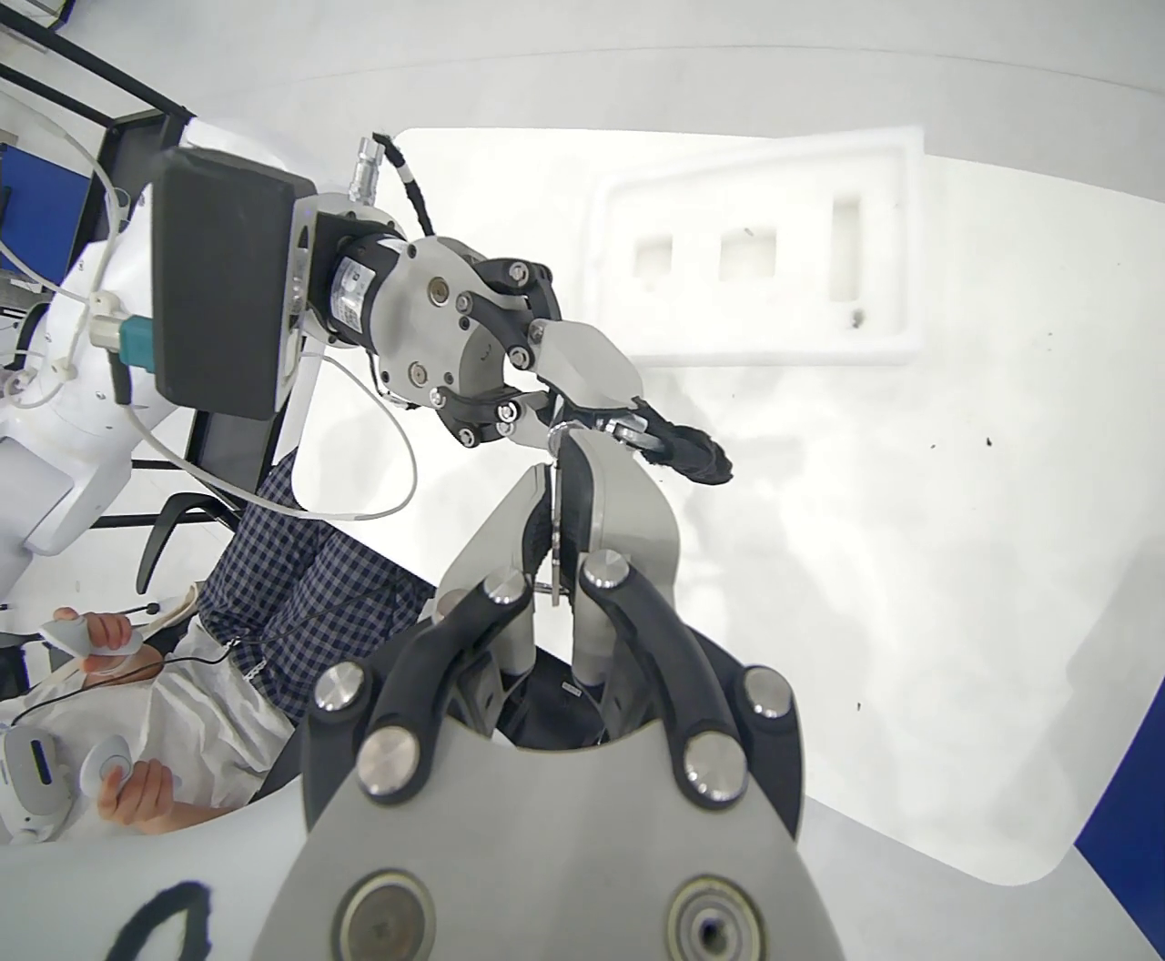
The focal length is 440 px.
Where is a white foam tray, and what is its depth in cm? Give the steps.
Pixel: (778, 251)
Opposite edges: (584, 249), (922, 245)
Apparent size = sqrt((922 - 584)^2 + (249 - 245)^2) = 338 px
Physical size: about 31.3 cm
Distance = focal length * physical size / apparent size = 440 * 31.3 / 338 = 40.7 cm
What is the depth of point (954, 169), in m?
0.360
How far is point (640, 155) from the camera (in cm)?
47.0
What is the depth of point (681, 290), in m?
0.432
